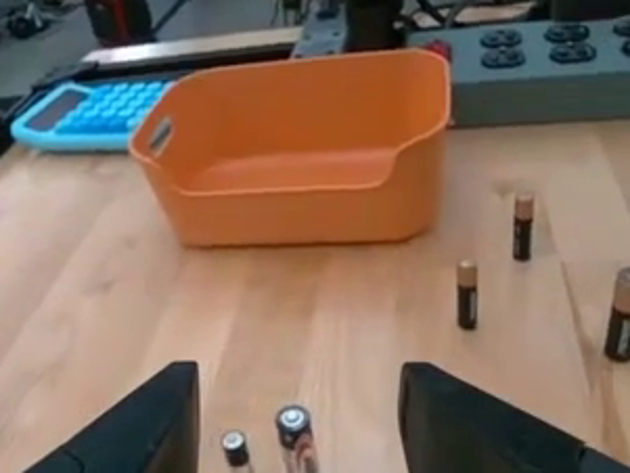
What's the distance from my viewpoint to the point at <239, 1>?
Close to 149.9 inches.
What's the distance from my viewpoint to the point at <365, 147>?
Close to 21.1 inches.
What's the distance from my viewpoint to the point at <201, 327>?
Close to 15.9 inches.
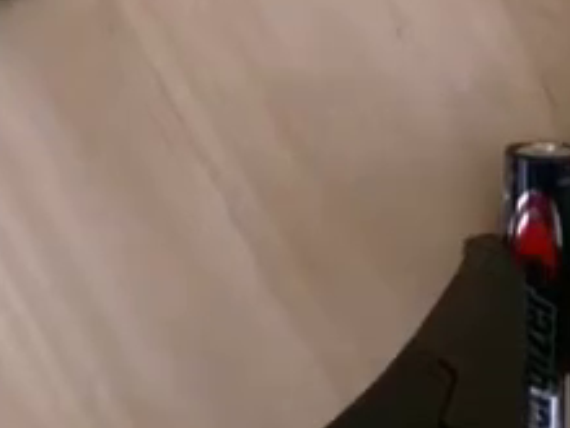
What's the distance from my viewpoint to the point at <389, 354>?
Close to 4.6 inches.
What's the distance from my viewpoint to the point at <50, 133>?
Close to 5.0 inches.
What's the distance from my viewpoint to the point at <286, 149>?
Close to 4.5 inches.
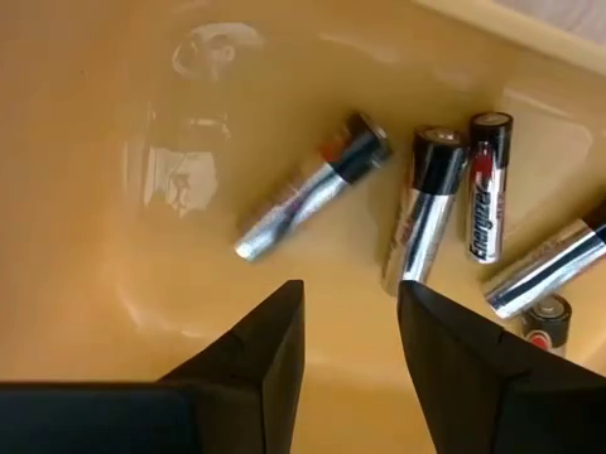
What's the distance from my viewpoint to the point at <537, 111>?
Close to 4.4 inches.
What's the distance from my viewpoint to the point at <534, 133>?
Close to 4.5 inches.
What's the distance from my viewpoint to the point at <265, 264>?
Close to 5.5 inches.
